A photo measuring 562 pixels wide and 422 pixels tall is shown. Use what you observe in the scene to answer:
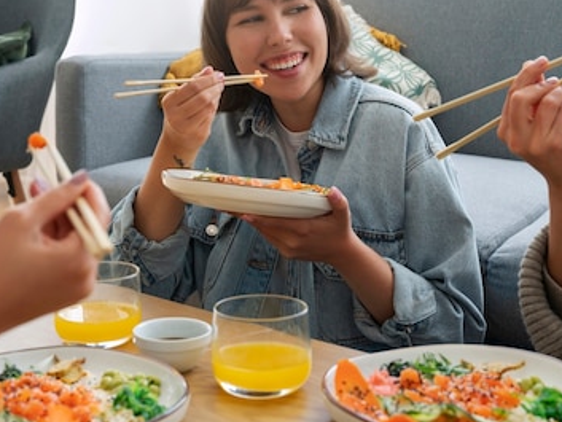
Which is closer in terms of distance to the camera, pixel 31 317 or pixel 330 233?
pixel 31 317

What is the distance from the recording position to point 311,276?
1.72 m

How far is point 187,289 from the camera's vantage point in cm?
185

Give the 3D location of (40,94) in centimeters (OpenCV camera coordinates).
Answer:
(-86, -42, 344)

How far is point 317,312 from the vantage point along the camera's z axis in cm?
173

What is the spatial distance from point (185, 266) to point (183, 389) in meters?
0.78

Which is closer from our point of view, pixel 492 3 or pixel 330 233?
pixel 330 233

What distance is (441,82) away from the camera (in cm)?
303

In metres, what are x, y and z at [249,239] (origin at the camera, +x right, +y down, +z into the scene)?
(-0.06, 0.05, 1.78)

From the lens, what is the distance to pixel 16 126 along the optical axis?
3367mm

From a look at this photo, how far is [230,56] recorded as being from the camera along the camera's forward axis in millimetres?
1951

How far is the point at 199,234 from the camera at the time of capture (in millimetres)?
1790

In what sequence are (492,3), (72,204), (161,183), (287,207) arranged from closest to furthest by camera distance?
1. (72,204)
2. (287,207)
3. (161,183)
4. (492,3)

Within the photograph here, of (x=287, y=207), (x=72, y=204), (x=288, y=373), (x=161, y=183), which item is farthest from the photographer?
(x=161, y=183)

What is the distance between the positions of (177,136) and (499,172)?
1261 mm

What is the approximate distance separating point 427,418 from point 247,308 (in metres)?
0.27

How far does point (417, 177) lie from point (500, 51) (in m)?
1.35

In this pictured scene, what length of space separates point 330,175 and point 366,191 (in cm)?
8

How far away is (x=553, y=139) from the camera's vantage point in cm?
132

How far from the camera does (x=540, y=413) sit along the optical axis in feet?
3.22

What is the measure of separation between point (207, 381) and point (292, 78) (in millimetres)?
751

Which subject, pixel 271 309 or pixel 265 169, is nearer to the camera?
pixel 271 309

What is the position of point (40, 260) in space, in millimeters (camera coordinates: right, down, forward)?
(-182, 37, 728)
